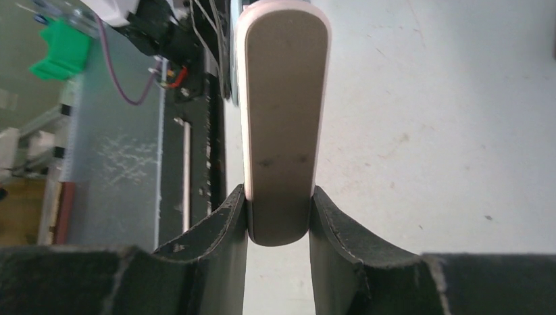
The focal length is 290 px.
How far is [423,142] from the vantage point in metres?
0.323

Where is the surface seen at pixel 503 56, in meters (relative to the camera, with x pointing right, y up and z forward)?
(0.238, 0.106, 0.300)

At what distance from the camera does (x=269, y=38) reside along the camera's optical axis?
0.084 metres

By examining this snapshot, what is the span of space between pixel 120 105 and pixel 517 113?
0.718m

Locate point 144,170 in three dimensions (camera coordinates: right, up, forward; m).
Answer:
(-0.258, -0.026, 0.567)

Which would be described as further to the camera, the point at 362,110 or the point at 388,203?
the point at 362,110

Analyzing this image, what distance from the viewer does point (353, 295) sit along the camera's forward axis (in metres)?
0.060

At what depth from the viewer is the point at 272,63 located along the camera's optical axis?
89mm

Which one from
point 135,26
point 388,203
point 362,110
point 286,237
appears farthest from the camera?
point 135,26

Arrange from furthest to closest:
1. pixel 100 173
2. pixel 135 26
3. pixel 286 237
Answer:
pixel 100 173 → pixel 135 26 → pixel 286 237

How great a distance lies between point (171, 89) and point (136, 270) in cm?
58.7

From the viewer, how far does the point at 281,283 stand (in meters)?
0.375

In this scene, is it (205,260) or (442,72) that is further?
(442,72)

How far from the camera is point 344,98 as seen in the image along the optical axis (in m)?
0.385

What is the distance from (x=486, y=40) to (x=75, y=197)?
2.706ft

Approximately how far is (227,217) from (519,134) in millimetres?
314

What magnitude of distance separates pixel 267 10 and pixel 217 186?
414 mm

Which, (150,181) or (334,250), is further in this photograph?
(150,181)

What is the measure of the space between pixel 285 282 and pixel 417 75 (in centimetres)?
30.3

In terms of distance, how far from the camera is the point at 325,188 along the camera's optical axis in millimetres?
372

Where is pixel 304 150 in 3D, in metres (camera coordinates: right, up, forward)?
(0.010, 0.003, 0.110)

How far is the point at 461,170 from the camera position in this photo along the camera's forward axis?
29.8 centimetres

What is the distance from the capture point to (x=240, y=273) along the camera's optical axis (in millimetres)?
111
